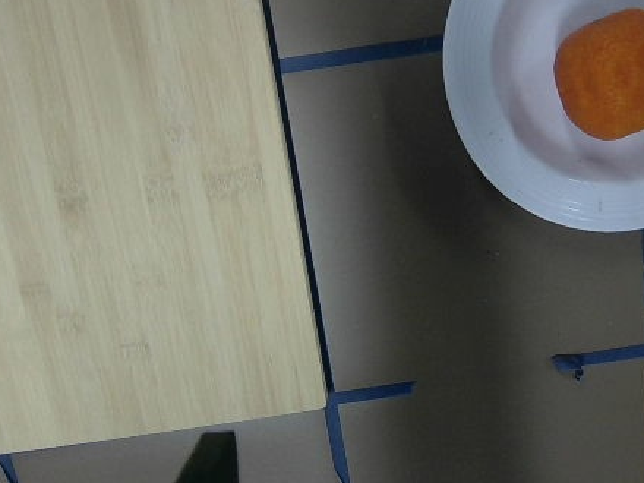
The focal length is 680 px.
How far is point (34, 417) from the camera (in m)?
0.470
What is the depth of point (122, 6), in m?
0.417
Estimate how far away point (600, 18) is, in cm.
44.2
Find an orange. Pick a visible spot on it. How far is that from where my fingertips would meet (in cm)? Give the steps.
Where the fingertips would meet: at (438, 447), depth ≈ 16.0 cm
Orange: at (621, 76), depth ≈ 38.7 cm
Ahead = object depth - fingertip depth = 38.7 - 16.0 = 22.7 cm
Right of the fingertips ≈ 12.1 cm
Down from the fingertips ≈ -12.9 cm
Total distance = √(ahead² + right² + down²) = √(22.7² + 12.1² + (-12.9)²) = 28.8 cm
